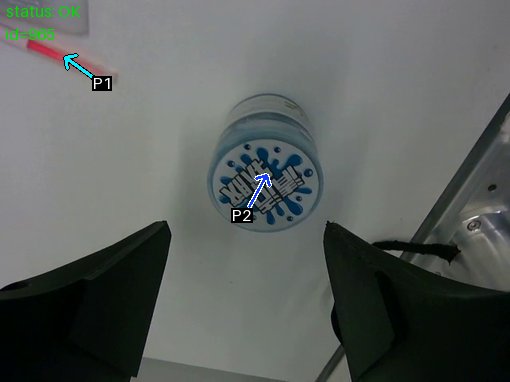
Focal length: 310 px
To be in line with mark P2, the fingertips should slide 0.01 m to the right.
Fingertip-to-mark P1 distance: 0.17 m.
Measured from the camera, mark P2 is 0.17 m away.
